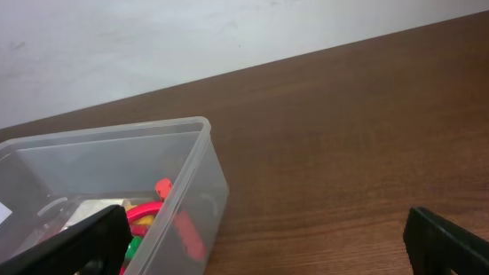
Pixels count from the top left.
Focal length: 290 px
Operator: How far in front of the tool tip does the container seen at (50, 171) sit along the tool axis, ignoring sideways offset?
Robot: Counting only the direction the gripper points, the container seen at (50, 171) is ahead of the jaw tips by 10 inches.
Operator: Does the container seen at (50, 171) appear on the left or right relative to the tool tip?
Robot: Relative to my fingers, the container seen at (50, 171) is on my left.
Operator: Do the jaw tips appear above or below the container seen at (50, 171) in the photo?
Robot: The jaw tips appear below the container seen at (50, 171) in the photo.
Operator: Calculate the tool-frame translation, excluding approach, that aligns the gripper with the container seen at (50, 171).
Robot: The alignment correction needed for the container seen at (50, 171) in gripper coordinates is 12 inches left and 6 inches down.
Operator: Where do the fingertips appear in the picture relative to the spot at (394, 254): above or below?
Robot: In the picture, the fingertips are above the spot at (394, 254).
